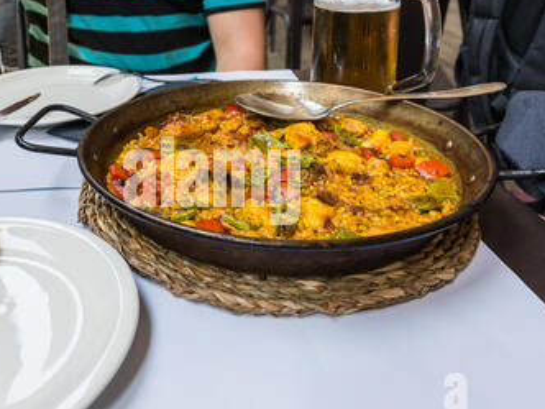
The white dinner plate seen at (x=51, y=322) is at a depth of fifty centimetres.
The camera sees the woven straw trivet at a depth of fifty-four centimetres.
